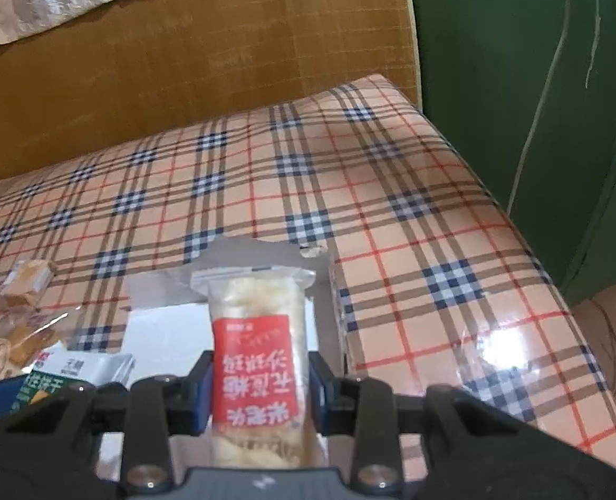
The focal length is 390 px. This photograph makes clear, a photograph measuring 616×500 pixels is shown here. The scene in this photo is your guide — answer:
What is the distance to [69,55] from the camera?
582 mm

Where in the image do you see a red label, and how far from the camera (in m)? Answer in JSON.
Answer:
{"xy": [256, 363], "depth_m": 0.122}

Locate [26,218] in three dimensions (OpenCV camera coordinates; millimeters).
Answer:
(-377, -47, 435)

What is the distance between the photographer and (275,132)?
0.474 meters

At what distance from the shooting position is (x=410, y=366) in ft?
0.808

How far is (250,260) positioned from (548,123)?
45.1 cm

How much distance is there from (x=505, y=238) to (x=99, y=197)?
0.451 m

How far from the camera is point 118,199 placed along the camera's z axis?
430 millimetres

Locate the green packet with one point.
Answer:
(66, 376)

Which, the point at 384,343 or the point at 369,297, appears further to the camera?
the point at 369,297

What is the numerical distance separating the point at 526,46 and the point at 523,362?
451mm

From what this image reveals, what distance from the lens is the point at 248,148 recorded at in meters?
0.463

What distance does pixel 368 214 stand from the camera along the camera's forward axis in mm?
359

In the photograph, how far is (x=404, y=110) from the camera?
494 mm

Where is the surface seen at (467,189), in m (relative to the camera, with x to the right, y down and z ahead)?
(0.156, -0.059, 0.362)

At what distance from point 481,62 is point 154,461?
694mm

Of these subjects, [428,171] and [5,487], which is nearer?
[5,487]

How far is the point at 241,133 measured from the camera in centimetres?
49.8

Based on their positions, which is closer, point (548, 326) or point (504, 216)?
point (548, 326)
